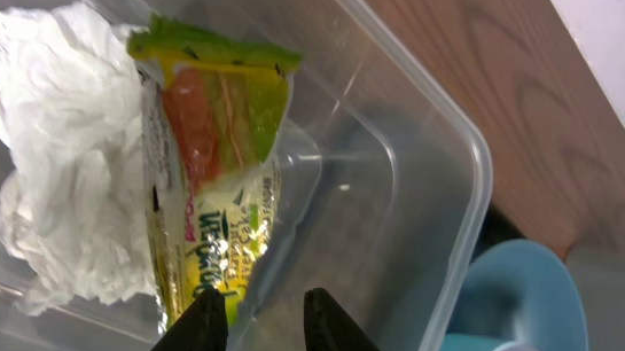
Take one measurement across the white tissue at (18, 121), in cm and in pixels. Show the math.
Actual size ≈ 11.3 cm
Endpoints: (11, 9), (32, 313)
Size in the image = √((32 - 11)² + (313 - 9)²) = 305 px
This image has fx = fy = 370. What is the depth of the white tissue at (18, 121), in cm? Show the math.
Depth = focal length · actual size / size in the image = 370 · 11.3 / 305 = 13.7 cm
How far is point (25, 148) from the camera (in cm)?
12.1
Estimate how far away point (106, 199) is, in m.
0.13
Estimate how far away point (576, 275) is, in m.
0.35
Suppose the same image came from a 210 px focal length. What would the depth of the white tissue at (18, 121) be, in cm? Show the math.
Depth = focal length · actual size / size in the image = 210 · 11.3 / 305 = 7.8 cm
